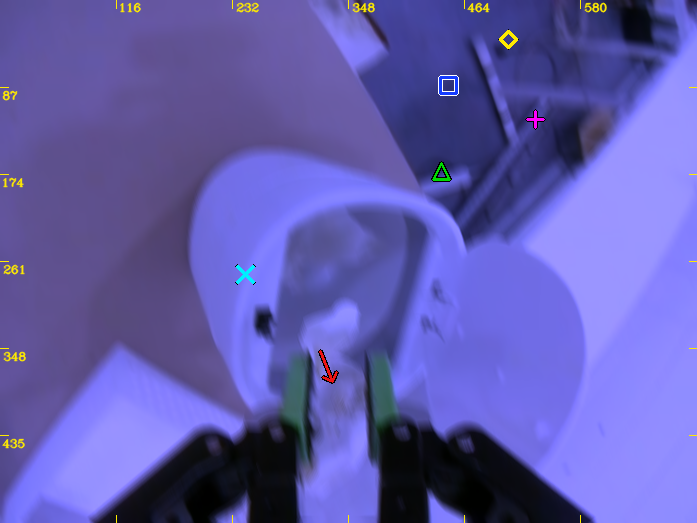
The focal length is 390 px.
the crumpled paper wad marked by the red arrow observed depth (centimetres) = 14
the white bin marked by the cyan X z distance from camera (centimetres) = 16
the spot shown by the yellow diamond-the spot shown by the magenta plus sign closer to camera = spot shown by the yellow diamond
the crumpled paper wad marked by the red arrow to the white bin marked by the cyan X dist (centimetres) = 6
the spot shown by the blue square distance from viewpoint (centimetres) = 138
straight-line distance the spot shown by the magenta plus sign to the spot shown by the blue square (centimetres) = 58
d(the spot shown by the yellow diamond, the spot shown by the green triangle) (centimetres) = 70
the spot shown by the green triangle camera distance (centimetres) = 152
